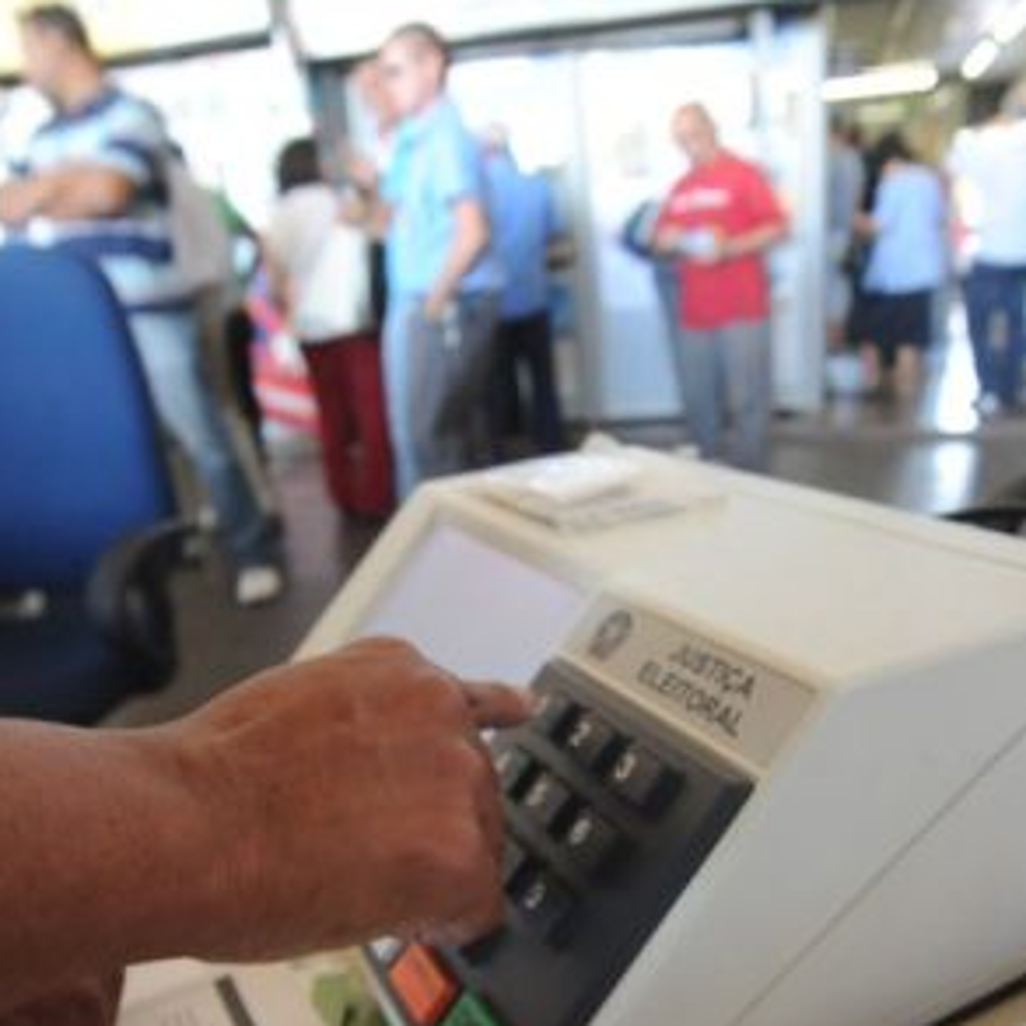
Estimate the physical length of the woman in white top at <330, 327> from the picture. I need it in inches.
54.4 in end to end.
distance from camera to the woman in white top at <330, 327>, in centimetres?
Close to 440.1 cm.
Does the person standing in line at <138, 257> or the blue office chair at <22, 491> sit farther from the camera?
The person standing in line is the more distant one.
